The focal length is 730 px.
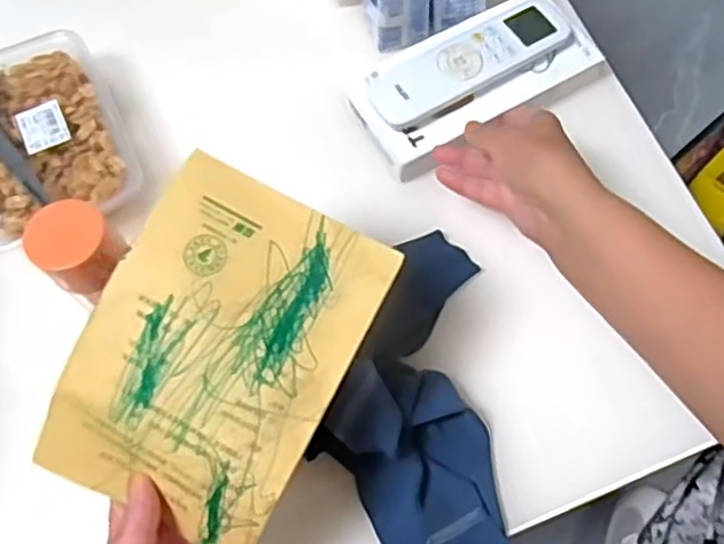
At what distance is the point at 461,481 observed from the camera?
0.464 meters

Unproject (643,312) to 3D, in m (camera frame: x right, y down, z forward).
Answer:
(0.150, 0.021, 0.380)

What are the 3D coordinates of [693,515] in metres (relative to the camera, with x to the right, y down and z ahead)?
(0.267, 0.195, 0.585)

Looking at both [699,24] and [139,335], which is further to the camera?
[699,24]

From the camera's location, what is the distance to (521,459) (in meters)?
0.473

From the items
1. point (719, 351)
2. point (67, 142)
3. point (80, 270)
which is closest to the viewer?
point (719, 351)

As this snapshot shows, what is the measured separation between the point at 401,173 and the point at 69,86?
260 mm

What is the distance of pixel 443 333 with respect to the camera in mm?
512

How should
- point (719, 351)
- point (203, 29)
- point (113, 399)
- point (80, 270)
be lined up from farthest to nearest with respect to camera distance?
point (203, 29) → point (80, 270) → point (113, 399) → point (719, 351)

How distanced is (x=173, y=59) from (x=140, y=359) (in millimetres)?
355

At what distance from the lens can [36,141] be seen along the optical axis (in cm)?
53.7

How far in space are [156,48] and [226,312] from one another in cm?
38.1

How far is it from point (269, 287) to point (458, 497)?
18.5cm

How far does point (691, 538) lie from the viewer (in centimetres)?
58.6

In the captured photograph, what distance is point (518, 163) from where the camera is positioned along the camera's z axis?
0.425 meters

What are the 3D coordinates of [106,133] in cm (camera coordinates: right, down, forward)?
(-18.7, -10.3, 54.9)

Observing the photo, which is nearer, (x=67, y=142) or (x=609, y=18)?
(x=67, y=142)

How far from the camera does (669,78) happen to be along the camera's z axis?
1078mm

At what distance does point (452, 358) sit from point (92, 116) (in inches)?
12.57

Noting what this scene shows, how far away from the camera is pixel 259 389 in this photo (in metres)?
0.376

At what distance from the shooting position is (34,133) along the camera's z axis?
538mm

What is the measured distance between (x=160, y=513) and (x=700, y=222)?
0.415 meters
